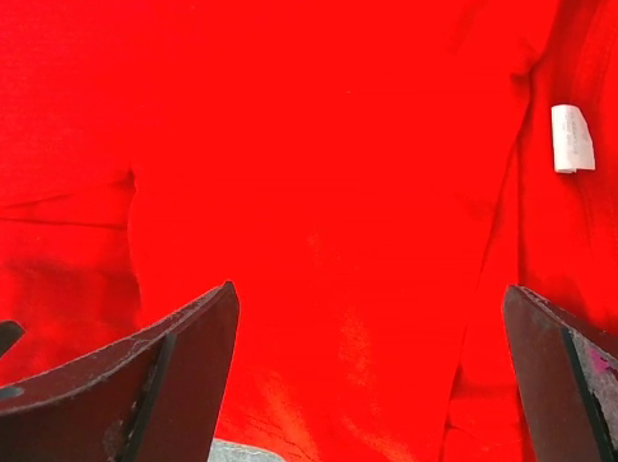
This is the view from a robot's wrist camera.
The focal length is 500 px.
- the white tag overall length (metres): 0.026
- lens-to-white tag distance (metres): 0.193
- Euclidean the white tag located at (x=570, y=129)–the red fabric located at (x=297, y=112) (metres): 0.115
